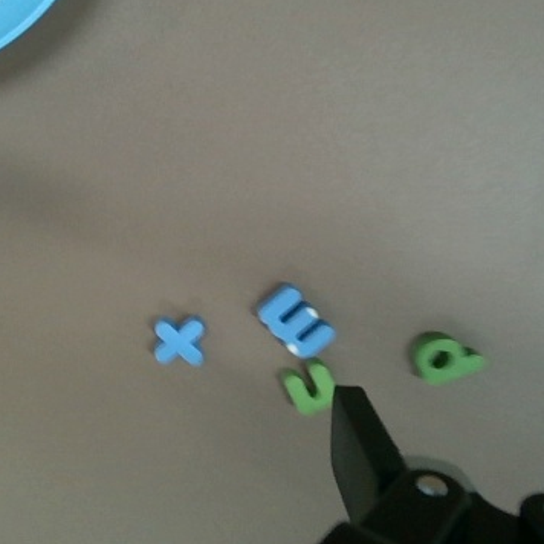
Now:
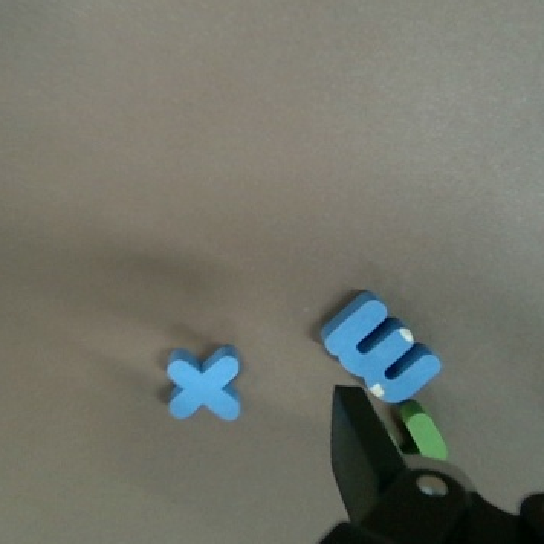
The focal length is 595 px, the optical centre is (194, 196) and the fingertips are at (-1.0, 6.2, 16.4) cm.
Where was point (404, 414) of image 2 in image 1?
[308, 365]
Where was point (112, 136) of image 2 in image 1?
[128, 173]
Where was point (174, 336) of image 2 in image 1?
[160, 307]
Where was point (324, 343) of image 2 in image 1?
[259, 315]
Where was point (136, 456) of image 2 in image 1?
[131, 389]
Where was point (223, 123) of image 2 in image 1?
[203, 167]
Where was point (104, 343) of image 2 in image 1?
[113, 309]
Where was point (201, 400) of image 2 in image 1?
[177, 351]
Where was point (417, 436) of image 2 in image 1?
[317, 380]
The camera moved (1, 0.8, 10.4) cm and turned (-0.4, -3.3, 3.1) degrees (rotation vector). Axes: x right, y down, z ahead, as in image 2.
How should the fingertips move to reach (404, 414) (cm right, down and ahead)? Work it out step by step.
Same point in image 1: (308, 365)
Lens distortion: small
With the camera's turn undone = (308, 365) rotated by (0.4, 3.3, -3.1) degrees = (353, 355)
Parallax in y = 355 - 414 = -59 px
Pixels from centre = 355 - 196 = 159 px
Depth = (focal length × move down - pixels from centre × move ahead) / parallax = (595 × 0.8 - 159 × 10.4) / (-59) = (476 - 1653.6) / (-59) = -1177.6 / (-59) = 20.0 cm
Right of the camera = (x - centre x) × depth / focal length = (404 - 194) × 20.0 / 595 = 7.1 cm
Down from the camera = (y - centre y) × depth / focal length = (414 - 196) × 20.0 / 595 = 7.3 cm
From the fingertips = (right, down, depth) - fingertips = (7.1, 7.3, 20.0) - (-1.0, 6.2, 16.4) = (8.1, 1.1, 3.6) cm
Would the fingertips close on that exact spot? no
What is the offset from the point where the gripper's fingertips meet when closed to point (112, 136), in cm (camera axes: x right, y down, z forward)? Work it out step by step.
Same point in image 1: (128, 173)
Lens distortion: small
With the camera's turn undone = (128, 173) rotated by (0.4, 3.3, -3.1) degrees = (161, 172)
Parallax in x = 161 - 112 = 49 px
Pixels from centre = 161 - 194 = -33 px
Depth = (focal length × move right - pixels from centre × move ahead) / parallax = (595 × 1 - (-33) × 10.4) / 49 = (595 - (-343.2)) / 49 = 938.2 / 49 = 19.1 cm
Right of the camera = (x - centre x) × depth / focal length = (112 - 194) × 19.1 / 595 = -2.6 cm
Down from the camera = (y - centre y) × depth / focal length = (136 - 196) × 19.1 / 595 = -1.9 cm
From the fingertips = (right, down, depth) - fingertips = (-2.6, -1.9, 19.1) - (-1.0, 6.2, 16.4) = (-1.6, -8.1, 2.7) cm
Would the fingertips close on that exact spot? no
